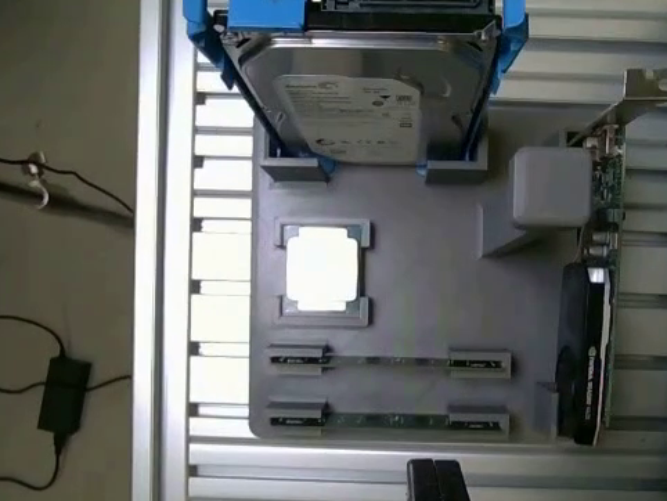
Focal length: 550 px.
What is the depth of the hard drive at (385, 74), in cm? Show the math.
True size ≈ 10.9 cm
Opposite edges: (221, 74), (498, 75)
Size in pixels = √((498 − 221)² + (75 − 74)²) = 277 px
Distance = focal length × true size ÷ size in pixels = 550 × 10.9 ÷ 277 = 21.6 cm
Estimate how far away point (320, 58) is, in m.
0.200
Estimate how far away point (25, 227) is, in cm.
122.3
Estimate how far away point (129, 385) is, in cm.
122.0
